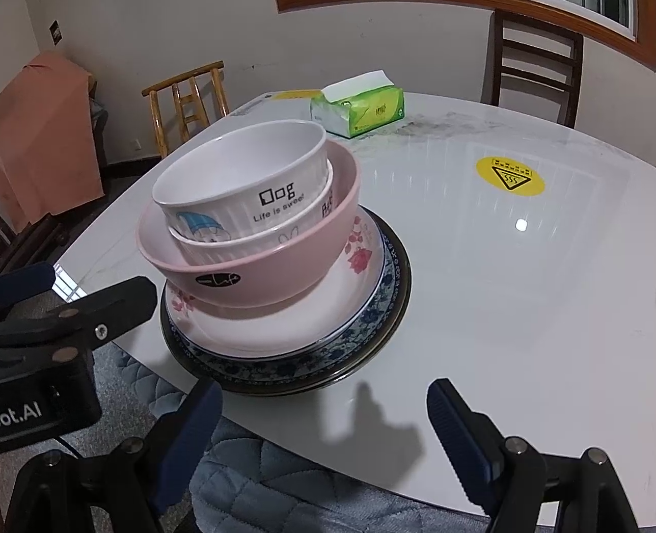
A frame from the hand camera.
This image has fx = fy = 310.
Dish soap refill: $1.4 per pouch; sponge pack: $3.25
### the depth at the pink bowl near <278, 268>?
152 mm

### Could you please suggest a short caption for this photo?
Stacked dishes on a white table, with robot grippers close by.

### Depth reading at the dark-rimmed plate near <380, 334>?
192 mm

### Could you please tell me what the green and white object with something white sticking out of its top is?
It is a pack of tissues.

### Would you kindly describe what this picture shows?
Black robot grippers reach towards a glossy white table holding a pile of bowls and plates, a green tissue pack and a yellow warning sticker, with chairs standing behind it.

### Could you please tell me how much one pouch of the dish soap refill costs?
One pouch of the dish soap refill costs $1.4.

